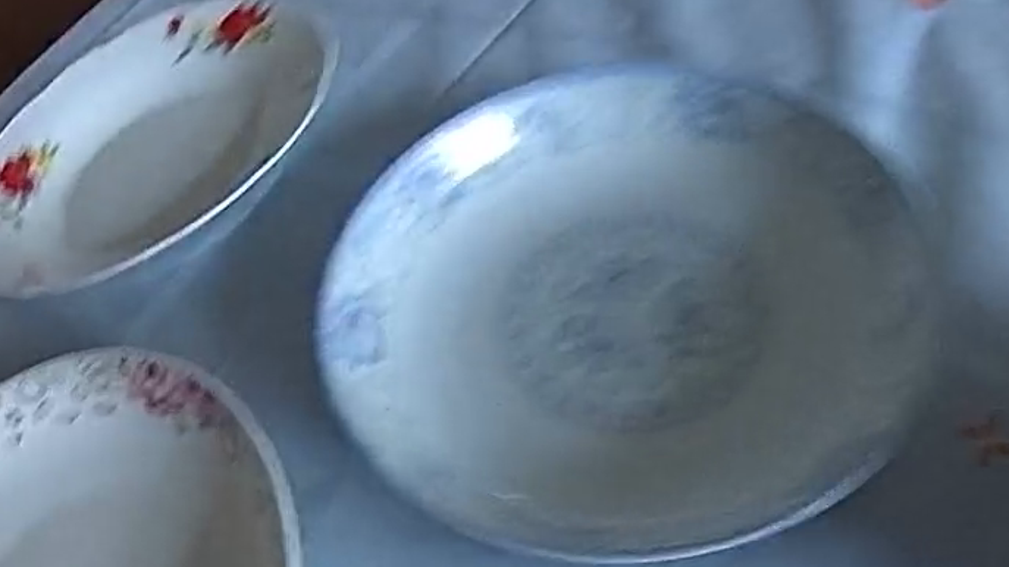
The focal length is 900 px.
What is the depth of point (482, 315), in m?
0.275
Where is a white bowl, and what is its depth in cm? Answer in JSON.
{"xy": [630, 312], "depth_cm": 26.9}
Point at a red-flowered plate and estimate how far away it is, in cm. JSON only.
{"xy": [149, 132], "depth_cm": 36.0}
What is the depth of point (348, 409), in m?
0.232
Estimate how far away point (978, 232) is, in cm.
27.5
